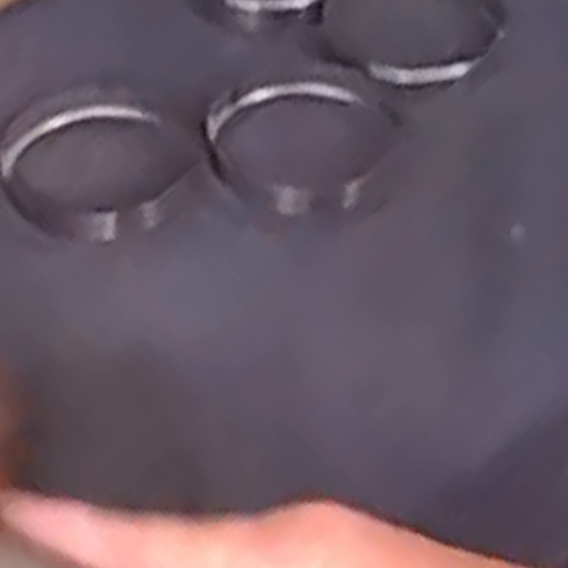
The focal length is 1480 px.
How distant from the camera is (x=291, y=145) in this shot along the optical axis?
0.55 m

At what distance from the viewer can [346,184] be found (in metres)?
0.54

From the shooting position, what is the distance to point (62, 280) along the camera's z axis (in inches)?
20.00

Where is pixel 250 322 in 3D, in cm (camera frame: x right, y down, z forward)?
(-1.1, 1.3, 50.2)

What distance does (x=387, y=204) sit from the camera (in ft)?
1.76

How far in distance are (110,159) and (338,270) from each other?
0.10m

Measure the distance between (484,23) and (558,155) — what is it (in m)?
0.07

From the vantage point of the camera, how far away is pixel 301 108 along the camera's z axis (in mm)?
564

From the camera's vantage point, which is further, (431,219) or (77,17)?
(77,17)

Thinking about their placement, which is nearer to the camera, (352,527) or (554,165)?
(352,527)

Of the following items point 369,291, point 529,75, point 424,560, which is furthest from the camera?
point 529,75

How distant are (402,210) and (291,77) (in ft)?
0.25

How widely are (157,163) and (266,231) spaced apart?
0.05m

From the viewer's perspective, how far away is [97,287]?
1.667 ft

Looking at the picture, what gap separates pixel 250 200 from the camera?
53.6cm

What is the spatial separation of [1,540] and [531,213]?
25.3 cm

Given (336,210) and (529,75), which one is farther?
(529,75)

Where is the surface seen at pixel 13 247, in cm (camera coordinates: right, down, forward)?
(-9.4, -1.3, 51.4)

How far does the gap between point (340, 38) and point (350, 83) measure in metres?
0.03

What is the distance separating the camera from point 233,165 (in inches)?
21.33

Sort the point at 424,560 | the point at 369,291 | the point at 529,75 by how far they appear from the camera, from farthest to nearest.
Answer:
the point at 529,75 > the point at 369,291 > the point at 424,560

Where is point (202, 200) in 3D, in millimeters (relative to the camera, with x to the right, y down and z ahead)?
(-29, -30, 534)

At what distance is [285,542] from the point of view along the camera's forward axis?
0.34 meters
